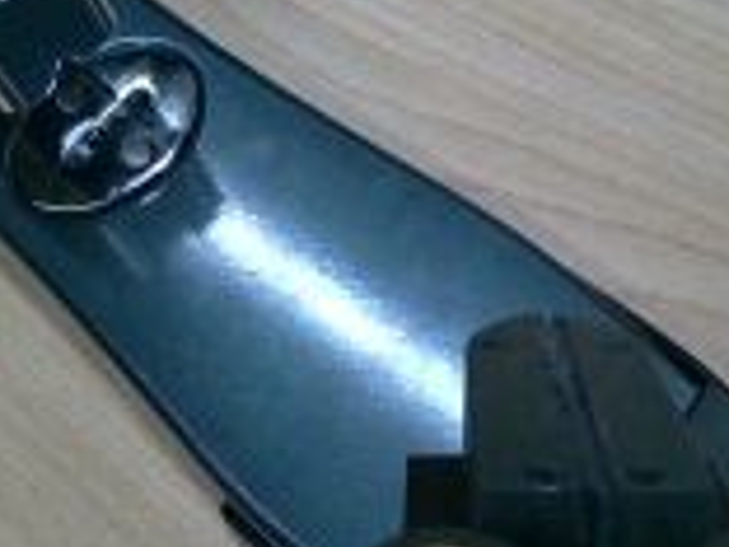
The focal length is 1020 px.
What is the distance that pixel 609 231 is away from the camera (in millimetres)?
140

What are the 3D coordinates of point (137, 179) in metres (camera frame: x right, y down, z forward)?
(-0.030, -0.012, 0.140)

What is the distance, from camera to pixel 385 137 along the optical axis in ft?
0.503

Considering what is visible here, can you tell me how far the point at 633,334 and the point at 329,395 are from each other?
3.9 centimetres

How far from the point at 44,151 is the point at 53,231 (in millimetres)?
11

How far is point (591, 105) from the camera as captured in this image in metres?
0.150

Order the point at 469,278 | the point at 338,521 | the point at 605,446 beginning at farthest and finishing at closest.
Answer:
the point at 469,278 → the point at 338,521 → the point at 605,446

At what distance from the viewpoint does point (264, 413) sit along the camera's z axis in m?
0.125

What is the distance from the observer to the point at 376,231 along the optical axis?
13.1cm

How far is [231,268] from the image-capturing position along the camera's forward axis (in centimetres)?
13.3

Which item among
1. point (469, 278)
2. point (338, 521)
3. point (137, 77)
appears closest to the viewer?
point (338, 521)

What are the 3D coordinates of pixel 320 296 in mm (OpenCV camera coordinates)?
(-5, 3, 128)

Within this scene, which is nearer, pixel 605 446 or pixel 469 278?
pixel 605 446

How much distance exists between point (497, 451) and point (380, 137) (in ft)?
0.277

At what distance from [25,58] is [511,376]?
82mm

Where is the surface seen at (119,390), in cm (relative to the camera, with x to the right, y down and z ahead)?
(-3.3, 1.6, 14.2)

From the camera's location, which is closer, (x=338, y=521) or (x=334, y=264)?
(x=338, y=521)

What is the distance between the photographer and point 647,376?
0.280ft

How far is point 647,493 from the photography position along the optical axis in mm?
70

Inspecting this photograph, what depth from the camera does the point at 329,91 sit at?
0.159m

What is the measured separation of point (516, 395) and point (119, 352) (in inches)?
2.57

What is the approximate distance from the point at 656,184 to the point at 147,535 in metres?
0.084
